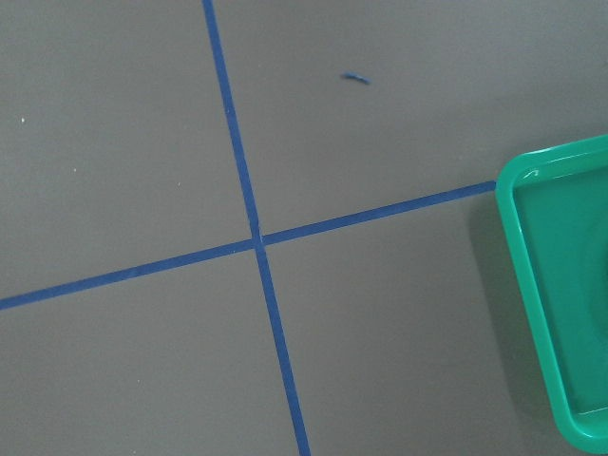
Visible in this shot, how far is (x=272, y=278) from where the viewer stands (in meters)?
0.421

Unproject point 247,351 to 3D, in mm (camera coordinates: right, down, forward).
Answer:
(-53, 114, 415)

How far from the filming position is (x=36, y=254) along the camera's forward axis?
42.8 cm

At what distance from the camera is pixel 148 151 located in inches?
17.15

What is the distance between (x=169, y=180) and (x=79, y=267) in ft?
0.394

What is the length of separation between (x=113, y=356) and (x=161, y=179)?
175 millimetres

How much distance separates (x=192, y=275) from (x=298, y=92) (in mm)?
208

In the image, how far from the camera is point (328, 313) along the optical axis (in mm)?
417

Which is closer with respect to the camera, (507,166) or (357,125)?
(507,166)

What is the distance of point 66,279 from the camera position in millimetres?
425

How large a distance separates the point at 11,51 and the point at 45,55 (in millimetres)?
36

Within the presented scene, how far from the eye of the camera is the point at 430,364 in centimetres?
41.1

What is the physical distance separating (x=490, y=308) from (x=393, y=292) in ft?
0.301

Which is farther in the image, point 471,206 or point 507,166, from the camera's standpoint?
point 471,206

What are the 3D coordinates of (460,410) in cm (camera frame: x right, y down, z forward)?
(14.4, 16.7, 40.7)

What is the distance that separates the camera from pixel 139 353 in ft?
1.367

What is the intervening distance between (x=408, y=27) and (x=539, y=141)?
17.2 centimetres

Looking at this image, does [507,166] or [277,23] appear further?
[277,23]

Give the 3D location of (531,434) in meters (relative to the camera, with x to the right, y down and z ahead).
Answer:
(0.209, 0.188, 0.404)

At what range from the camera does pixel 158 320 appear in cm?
41.9

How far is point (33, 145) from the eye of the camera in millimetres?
438
